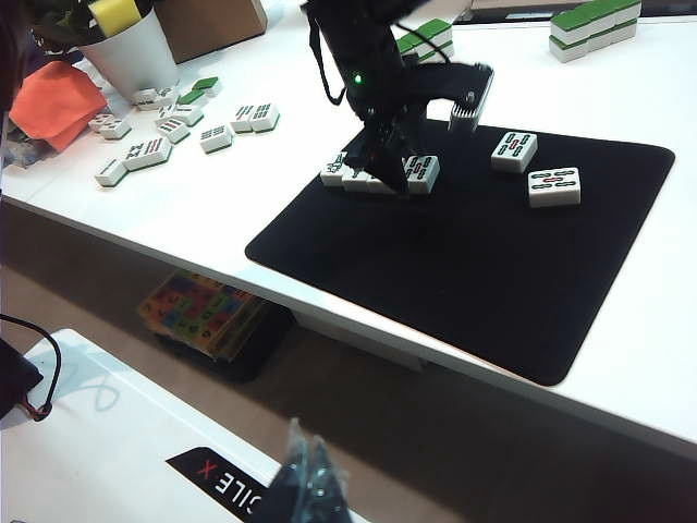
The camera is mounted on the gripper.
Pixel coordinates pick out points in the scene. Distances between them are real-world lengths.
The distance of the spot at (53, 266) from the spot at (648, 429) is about 229.1 cm.
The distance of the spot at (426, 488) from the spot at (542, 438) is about 27.3 cm.
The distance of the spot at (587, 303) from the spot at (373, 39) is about 27.7 cm.
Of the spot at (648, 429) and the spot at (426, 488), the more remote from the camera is the spot at (426, 488).
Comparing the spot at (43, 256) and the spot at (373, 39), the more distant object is the spot at (43, 256).
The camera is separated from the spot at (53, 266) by 209.2 cm.
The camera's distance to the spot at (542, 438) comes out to 107.1 cm.
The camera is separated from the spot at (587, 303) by 39.4 cm.
